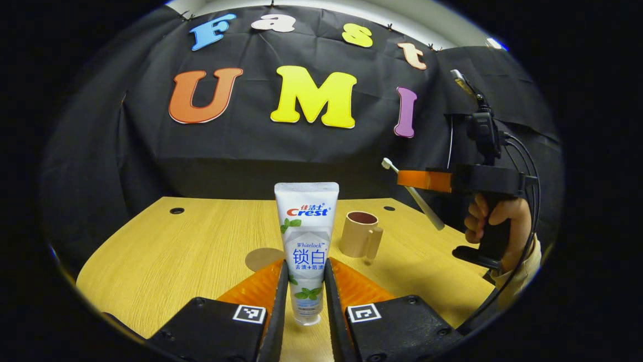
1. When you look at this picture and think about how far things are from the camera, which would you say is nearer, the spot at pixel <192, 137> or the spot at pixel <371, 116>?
spot at pixel <192, 137>
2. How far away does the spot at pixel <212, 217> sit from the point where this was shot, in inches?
18.1
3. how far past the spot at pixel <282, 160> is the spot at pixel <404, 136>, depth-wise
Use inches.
6.4
